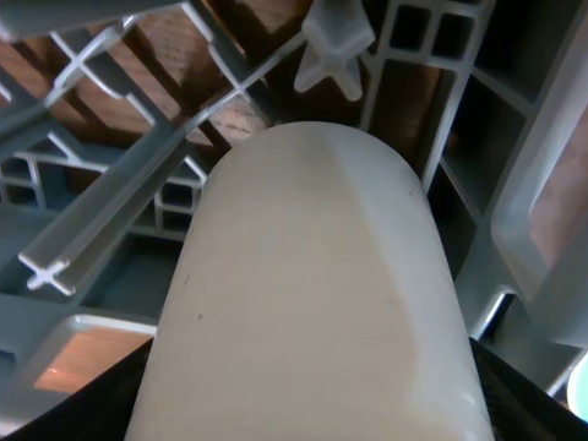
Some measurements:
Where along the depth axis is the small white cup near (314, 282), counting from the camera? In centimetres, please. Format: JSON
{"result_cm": 7.1}

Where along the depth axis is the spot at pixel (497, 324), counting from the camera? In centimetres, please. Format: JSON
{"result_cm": 10.2}

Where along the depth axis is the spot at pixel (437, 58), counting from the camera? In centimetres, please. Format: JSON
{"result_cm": 12.5}

